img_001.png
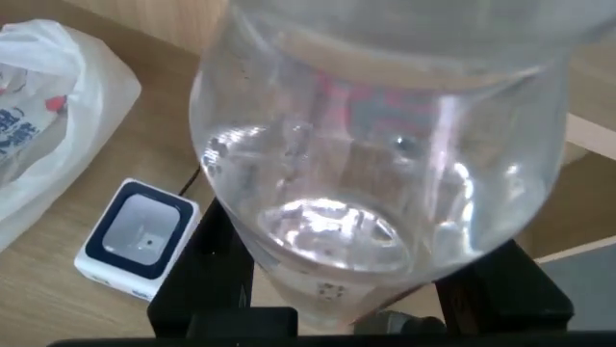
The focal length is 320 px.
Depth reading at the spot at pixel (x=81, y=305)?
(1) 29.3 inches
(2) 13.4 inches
2
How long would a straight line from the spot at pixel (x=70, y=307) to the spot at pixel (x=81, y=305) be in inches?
0.4 inches.
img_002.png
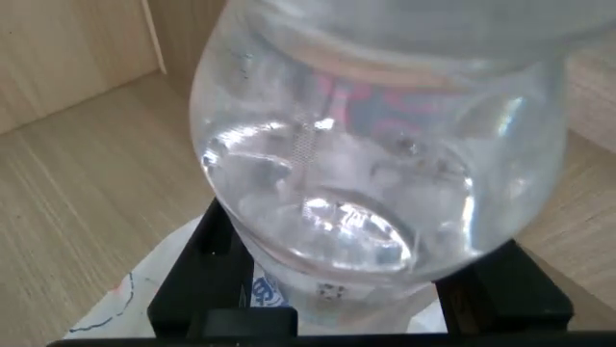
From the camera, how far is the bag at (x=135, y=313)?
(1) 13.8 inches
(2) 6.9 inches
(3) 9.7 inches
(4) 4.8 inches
3
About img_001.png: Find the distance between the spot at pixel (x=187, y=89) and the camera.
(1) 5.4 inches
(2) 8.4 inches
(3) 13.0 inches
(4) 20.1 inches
4
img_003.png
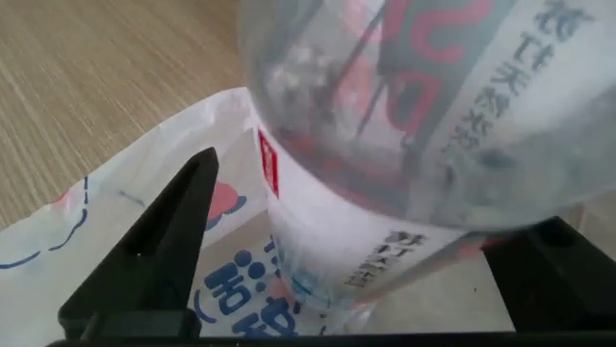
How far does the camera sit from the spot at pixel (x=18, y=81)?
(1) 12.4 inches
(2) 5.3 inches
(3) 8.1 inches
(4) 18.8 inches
3
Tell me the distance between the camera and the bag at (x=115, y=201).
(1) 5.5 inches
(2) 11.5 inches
1
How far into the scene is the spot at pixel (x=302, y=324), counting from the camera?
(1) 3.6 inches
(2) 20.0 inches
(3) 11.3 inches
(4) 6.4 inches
4
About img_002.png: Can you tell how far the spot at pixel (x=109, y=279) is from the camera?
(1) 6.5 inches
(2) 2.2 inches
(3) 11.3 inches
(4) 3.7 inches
3
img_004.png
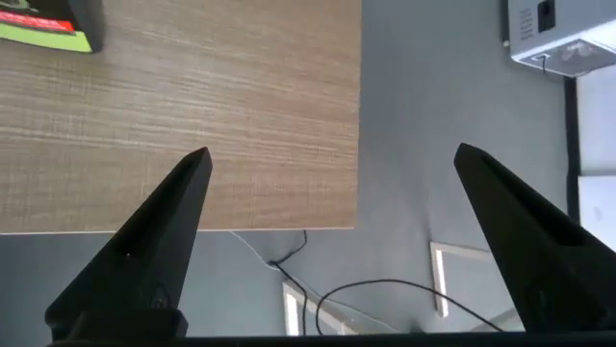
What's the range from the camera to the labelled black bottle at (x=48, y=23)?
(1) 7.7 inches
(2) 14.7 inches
1
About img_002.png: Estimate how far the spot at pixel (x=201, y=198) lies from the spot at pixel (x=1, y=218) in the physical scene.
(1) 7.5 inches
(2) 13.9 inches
1
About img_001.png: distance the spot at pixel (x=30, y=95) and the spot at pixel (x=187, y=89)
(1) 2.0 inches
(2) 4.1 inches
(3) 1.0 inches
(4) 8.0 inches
4
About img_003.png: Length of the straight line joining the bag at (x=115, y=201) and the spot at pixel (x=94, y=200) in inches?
0.3 inches.
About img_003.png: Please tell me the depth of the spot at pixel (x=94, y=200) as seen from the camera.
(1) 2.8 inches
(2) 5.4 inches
2
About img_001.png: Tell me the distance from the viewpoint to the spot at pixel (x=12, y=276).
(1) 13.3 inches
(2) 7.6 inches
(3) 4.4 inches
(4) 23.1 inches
1
